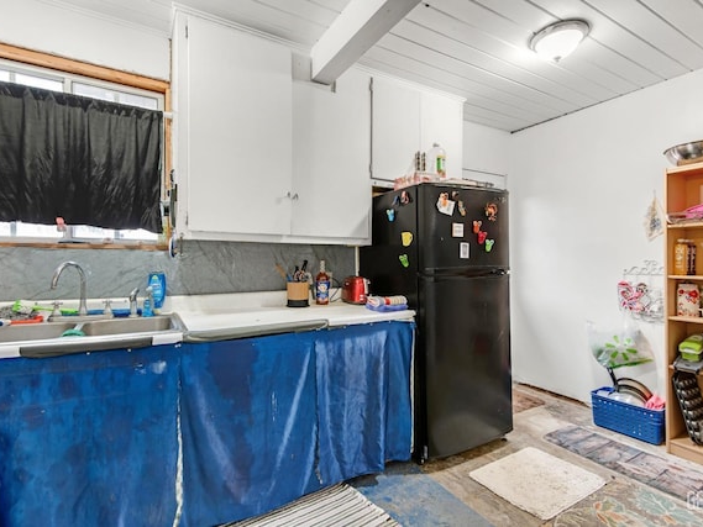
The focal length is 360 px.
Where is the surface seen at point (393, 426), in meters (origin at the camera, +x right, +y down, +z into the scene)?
(0.24, 0.94, 2.12)

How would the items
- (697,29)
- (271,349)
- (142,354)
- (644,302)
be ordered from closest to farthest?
(142,354)
(271,349)
(697,29)
(644,302)

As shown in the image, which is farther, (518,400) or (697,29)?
(518,400)

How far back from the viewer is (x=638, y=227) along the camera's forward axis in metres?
2.90

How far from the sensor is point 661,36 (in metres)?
2.21

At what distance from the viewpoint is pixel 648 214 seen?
2843 millimetres

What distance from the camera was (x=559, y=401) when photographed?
3308mm

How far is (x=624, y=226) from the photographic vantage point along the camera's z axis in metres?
2.98

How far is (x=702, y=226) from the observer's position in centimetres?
242

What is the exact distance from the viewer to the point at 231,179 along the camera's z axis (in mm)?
1965

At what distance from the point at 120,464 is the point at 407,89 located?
8.96 ft

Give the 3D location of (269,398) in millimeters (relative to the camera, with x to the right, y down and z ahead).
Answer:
(-390, 640, 1721)

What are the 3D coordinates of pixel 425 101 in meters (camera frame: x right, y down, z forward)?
(0.55, -1.21, 2.74)

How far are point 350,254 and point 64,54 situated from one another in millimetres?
2018

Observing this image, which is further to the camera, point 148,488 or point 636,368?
point 636,368

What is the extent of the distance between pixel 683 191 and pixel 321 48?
263 cm

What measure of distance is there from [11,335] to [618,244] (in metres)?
3.97

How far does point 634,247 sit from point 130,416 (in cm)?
351

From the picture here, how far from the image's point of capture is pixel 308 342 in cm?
182

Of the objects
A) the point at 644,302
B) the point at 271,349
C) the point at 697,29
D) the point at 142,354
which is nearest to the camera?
the point at 142,354

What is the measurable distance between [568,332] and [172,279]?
3295 mm

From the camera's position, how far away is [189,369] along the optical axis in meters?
1.53

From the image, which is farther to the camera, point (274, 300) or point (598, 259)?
point (598, 259)
